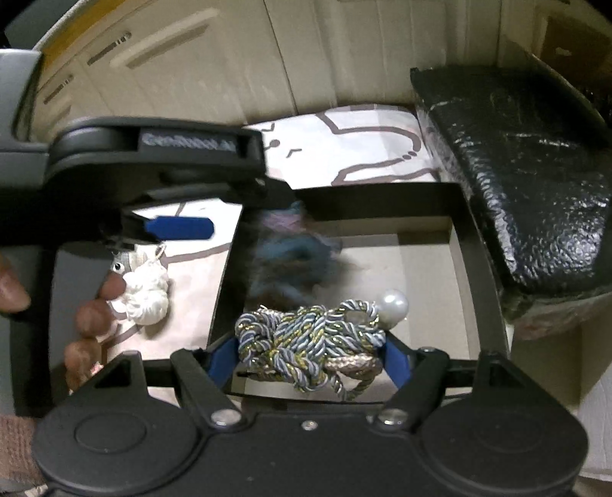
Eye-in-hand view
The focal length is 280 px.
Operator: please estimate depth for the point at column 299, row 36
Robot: I'd say 31.2 centimetres.
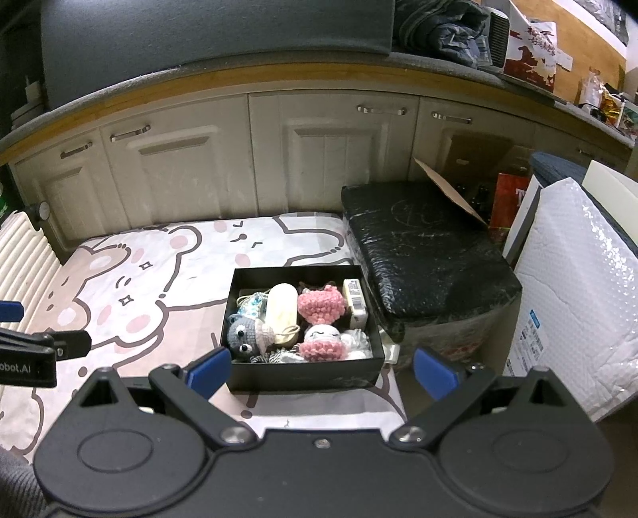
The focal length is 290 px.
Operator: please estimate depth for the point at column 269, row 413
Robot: I'd say 34.3 centimetres.
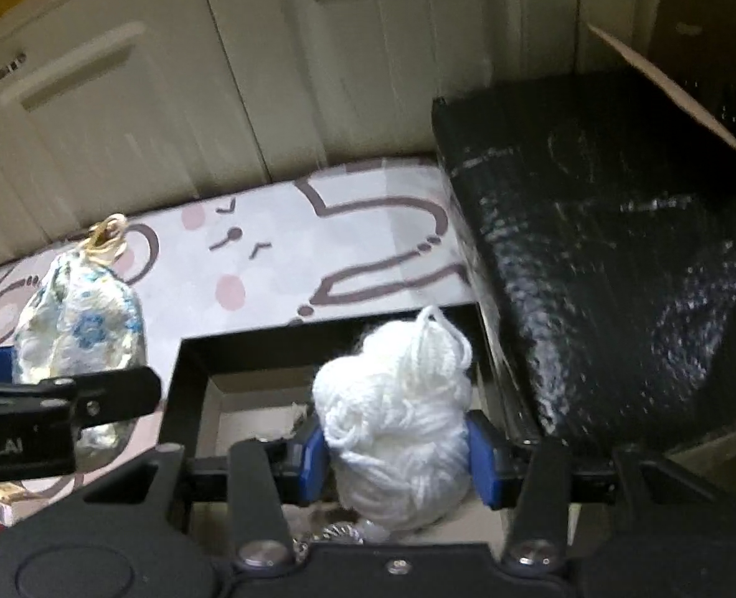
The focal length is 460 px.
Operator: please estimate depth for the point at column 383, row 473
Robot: I'd say 11.3 centimetres.
